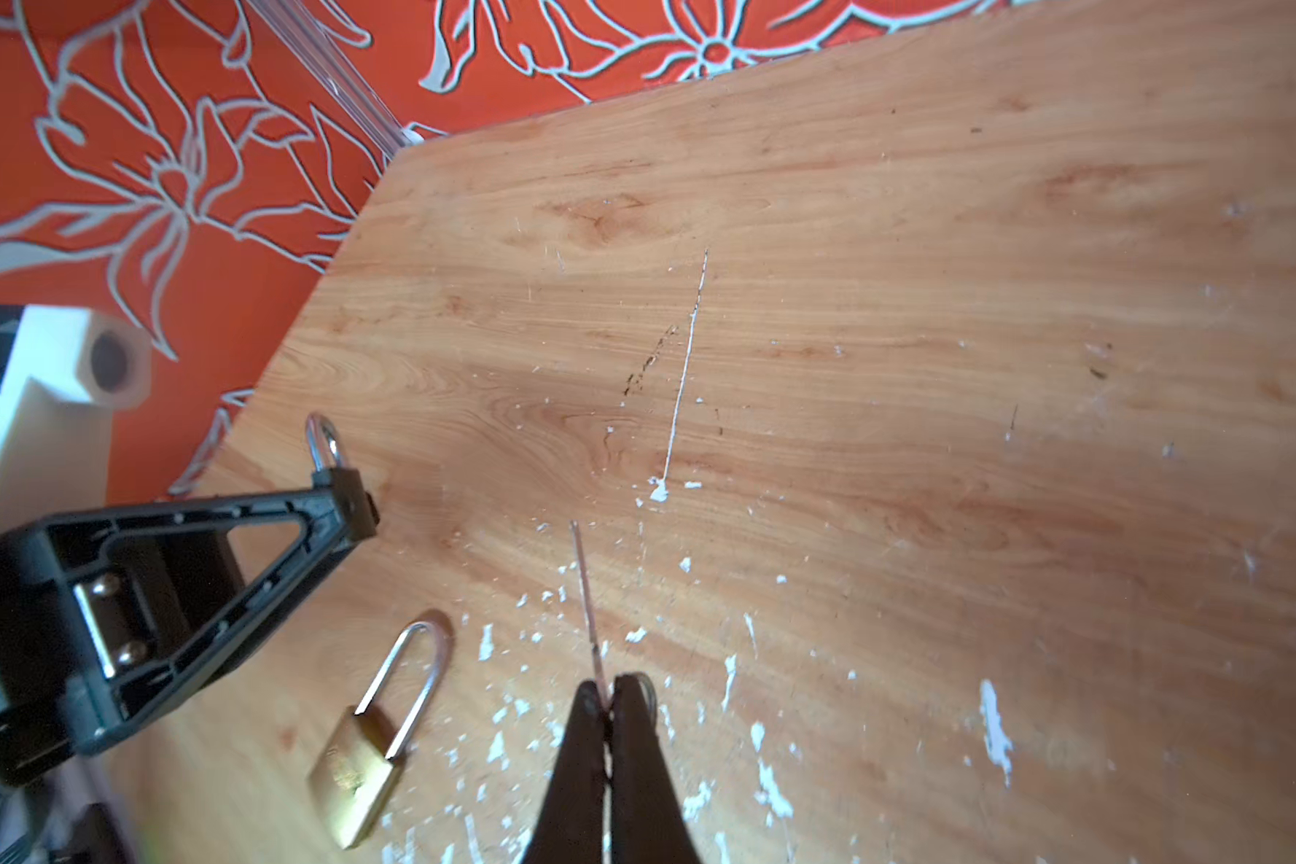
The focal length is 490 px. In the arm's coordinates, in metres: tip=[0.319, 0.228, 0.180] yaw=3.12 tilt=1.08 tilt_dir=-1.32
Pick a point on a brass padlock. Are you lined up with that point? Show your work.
Brass padlock: at (356, 773)
Going straight down, the gripper lands at: (770, 724)
Gap right in the picture ~ -0.246 m
Gap up in the picture ~ -0.020 m
Picture right, in the arm's axes = (cos(yaw), sin(yaw)) = (cos(3.12), sin(3.12)) = (-1.000, 0.022)
Picture up, in the arm's axes = (-sin(yaw), cos(yaw)) = (-0.022, -1.000)
Move = gap right * picture right + gap up * picture up = -0.246 * (-1.000, 0.022) + (-0.020) * (-0.022, -1.000) = (0.246, 0.015) m
New position = tip + move = (0.319, 0.228) + (0.246, 0.015) = (0.565, 0.243) m
Distance to move = sqrt(0.246**2 + 0.015**2) = 0.246 m
Lined up (within 0.02 m)? 0.246 >= 0.02, so no
